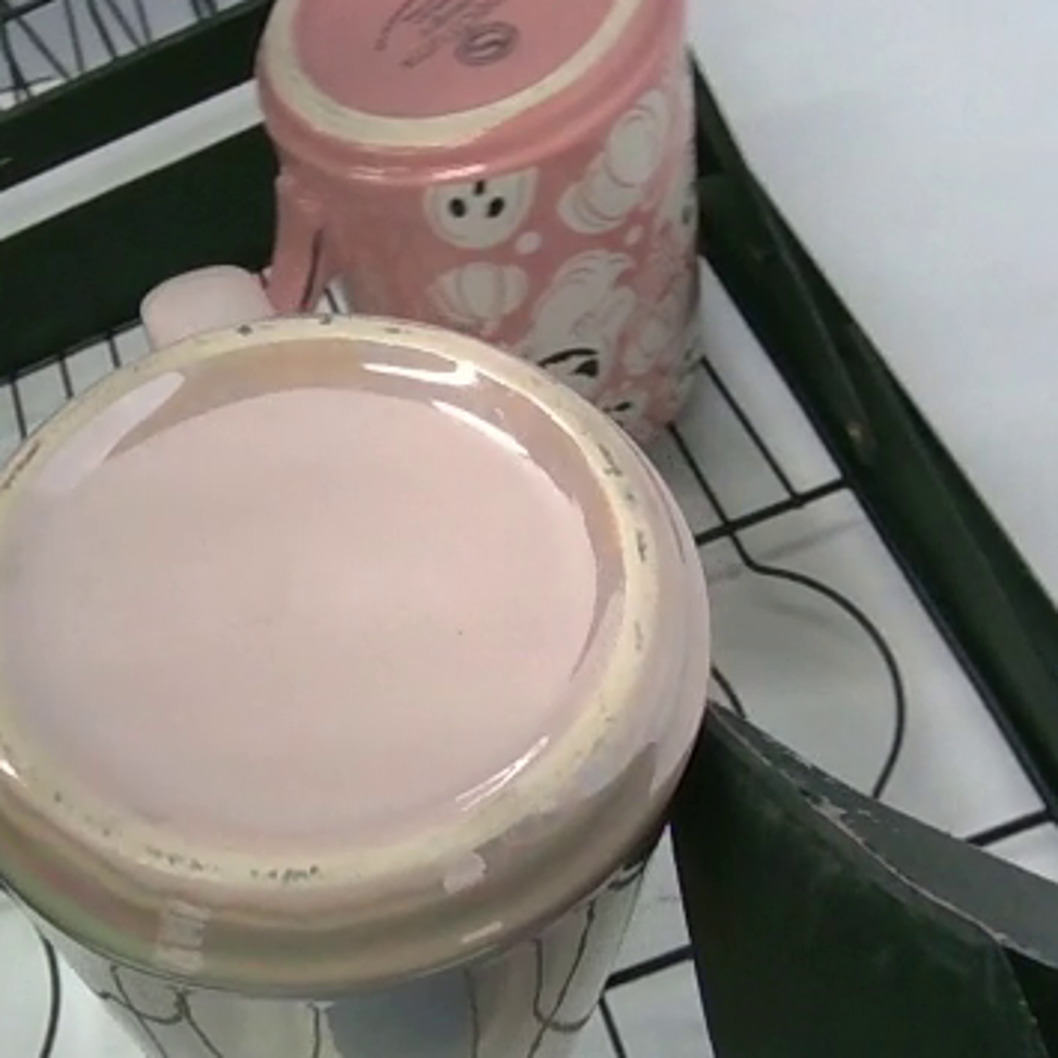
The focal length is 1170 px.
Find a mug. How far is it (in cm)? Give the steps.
Position in the image: (469, 73)
Endpoints: (281, 163), (692, 149)
Size in pixels = sqrt((692 - 281)**2 + (163 - 149)**2) = 411 px
Physical size ~ 8.4 cm
Distance = focal length * physical size / size in pixels = 1170 * 8.4 / 411 = 23.9 cm
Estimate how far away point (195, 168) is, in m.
0.346
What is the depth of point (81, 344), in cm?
38.4
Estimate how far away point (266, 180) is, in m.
0.353
